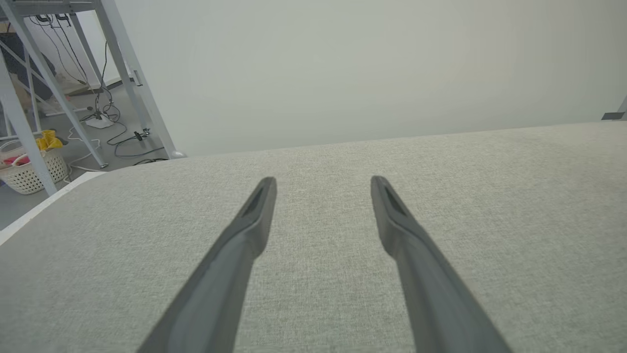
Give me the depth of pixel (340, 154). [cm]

Estimated at 33.9 centimetres.

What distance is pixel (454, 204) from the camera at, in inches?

Depth: 9.2 inches.

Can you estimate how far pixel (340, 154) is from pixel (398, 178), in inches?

Straight line: 3.6 inches.

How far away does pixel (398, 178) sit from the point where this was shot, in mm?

Pixel (398, 178) sits about 275 millimetres away.

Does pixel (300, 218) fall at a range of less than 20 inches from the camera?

yes

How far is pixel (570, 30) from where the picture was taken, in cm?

Estimated at 47.2 centimetres.

